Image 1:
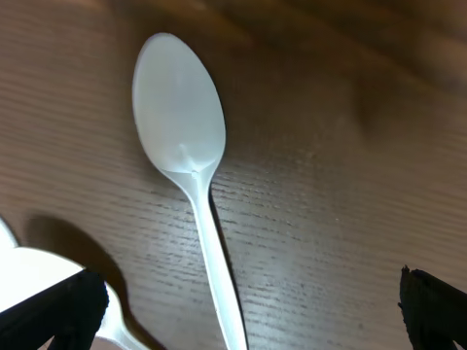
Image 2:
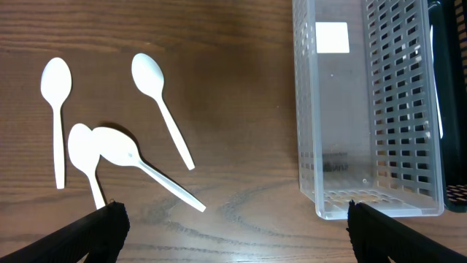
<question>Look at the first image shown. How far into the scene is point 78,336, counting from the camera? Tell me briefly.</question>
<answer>It's about 85 mm away.</answer>
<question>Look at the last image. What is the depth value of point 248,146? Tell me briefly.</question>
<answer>314 mm or so.</answer>
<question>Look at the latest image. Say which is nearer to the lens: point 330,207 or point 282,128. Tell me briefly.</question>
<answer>point 330,207</answer>
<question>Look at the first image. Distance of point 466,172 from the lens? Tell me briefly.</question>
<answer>Its depth is about 137 mm.</answer>
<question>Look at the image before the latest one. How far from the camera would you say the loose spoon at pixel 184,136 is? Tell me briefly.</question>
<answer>Its depth is about 136 mm.</answer>
